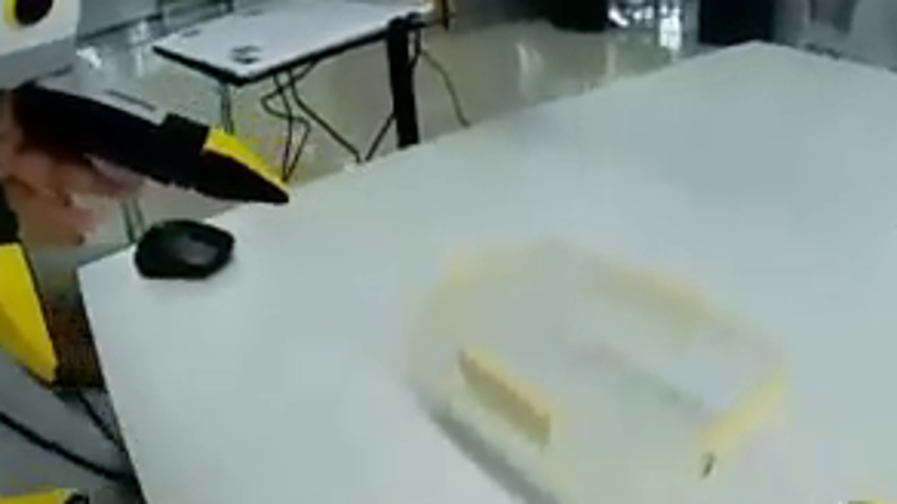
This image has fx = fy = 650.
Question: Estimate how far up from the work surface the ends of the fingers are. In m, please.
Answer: 0.157

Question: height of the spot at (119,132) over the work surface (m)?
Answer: 0.188

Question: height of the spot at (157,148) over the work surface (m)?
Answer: 0.179

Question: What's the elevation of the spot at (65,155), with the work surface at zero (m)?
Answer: 0.180

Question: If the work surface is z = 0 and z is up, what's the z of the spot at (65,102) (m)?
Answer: 0.207

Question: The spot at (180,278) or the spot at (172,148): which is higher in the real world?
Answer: spot at (172,148)

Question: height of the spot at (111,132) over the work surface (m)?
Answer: 0.189

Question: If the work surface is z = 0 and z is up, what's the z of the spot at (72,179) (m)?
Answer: 0.167

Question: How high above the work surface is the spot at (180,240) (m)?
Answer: 0.023

